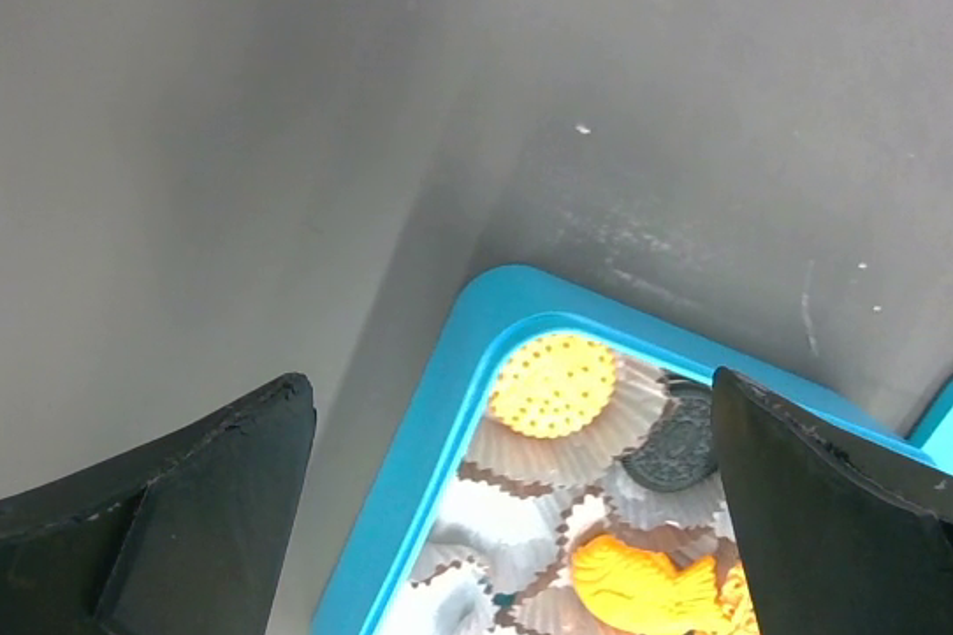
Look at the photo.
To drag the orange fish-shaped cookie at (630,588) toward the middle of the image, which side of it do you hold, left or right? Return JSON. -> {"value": "left"}
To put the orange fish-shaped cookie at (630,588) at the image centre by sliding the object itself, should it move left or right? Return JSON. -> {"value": "left"}
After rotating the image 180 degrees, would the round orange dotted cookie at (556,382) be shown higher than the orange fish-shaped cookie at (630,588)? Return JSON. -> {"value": "no"}
